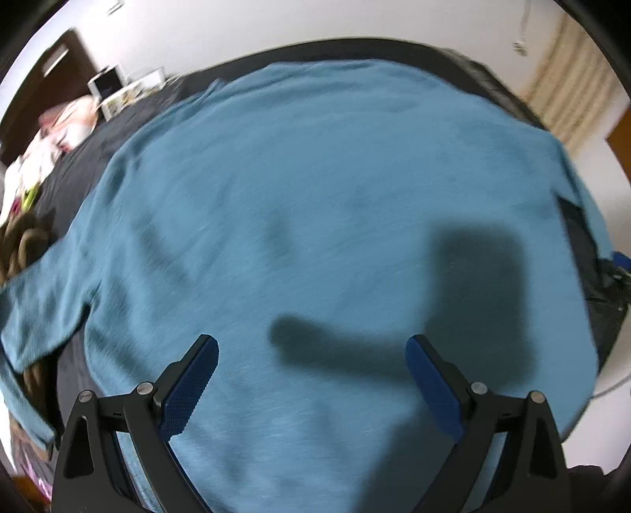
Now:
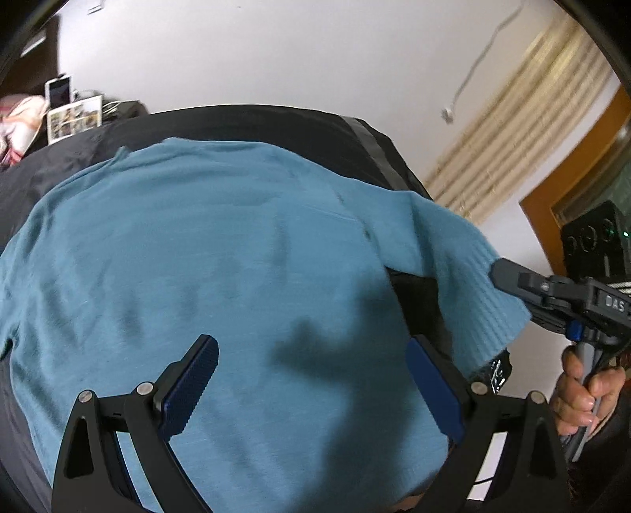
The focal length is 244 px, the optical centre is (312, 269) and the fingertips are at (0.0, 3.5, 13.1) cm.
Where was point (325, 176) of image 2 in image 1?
[456, 87]
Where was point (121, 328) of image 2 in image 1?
[261, 250]
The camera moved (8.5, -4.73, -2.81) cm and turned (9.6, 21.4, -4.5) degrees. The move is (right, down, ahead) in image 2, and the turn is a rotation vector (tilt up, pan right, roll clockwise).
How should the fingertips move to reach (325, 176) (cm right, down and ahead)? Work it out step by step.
Match in image 1: (456, 87)
Lens distortion: too large to triangulate
Estimated depth ≈ 31.9 cm
Right of the camera ≈ 1.8 cm
Down from the camera ≈ -12.7 cm
From the fingertips = (right, down, depth) - fingertips = (1.8, -12.7, 31.9) - (0.0, 3.5, 13.1) = (1.8, -16.2, 18.8) cm
Between the fingers? no
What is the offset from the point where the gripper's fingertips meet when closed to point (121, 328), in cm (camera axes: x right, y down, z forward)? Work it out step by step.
Match in image 1: (261, 250)
Lens distortion: too large to triangulate
Estimated depth ≈ 16.8 cm
Right of the camera ≈ -17.5 cm
Down from the camera ≈ 5.4 cm
From the fingertips = (right, down, depth) - fingertips = (-17.5, 5.4, 16.8) - (0.0, 3.5, 13.1) = (-17.5, 1.9, 3.7) cm
Between the fingers? no
